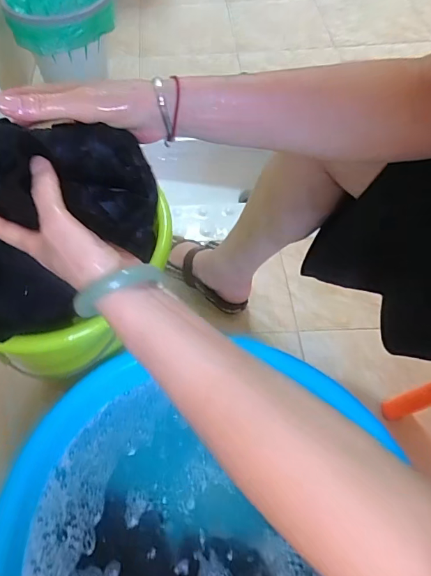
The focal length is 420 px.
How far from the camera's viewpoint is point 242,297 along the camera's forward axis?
783mm

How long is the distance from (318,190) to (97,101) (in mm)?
308

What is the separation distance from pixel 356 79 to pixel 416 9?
4.477 feet

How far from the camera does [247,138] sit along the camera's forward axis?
1.125 feet

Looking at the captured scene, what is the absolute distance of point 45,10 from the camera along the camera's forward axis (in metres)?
0.927

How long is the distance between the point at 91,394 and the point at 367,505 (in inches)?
17.99

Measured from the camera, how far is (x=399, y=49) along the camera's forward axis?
1280mm

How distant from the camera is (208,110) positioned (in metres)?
0.318

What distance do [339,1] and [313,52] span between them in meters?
0.310

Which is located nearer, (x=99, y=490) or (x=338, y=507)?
(x=338, y=507)

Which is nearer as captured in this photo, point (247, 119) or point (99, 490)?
point (247, 119)

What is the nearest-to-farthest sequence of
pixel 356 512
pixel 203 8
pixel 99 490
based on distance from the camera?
pixel 356 512 → pixel 99 490 → pixel 203 8

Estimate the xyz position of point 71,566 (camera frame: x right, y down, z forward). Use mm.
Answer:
(-172, 318, 510)

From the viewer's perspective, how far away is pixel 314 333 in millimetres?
814

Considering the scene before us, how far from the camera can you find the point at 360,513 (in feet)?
0.685

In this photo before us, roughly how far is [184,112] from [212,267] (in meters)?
0.442

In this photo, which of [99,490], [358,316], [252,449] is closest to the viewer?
[252,449]

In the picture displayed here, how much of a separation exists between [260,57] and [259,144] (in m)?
1.061

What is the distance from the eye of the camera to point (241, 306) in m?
0.792

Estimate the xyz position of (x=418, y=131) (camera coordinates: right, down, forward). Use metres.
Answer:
(0.153, -0.123, 0.330)

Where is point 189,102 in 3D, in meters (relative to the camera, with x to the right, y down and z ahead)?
(-0.021, -0.147, 0.311)

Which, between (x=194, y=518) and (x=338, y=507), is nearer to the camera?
(x=338, y=507)

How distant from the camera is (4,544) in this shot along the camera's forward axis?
0.509 meters
